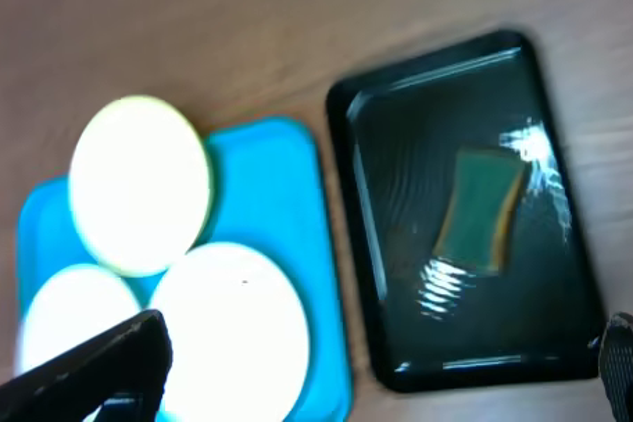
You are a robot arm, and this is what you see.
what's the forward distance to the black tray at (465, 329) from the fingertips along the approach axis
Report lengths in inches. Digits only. 8.5
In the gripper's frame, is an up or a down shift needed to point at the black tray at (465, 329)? down
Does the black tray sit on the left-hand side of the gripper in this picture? No
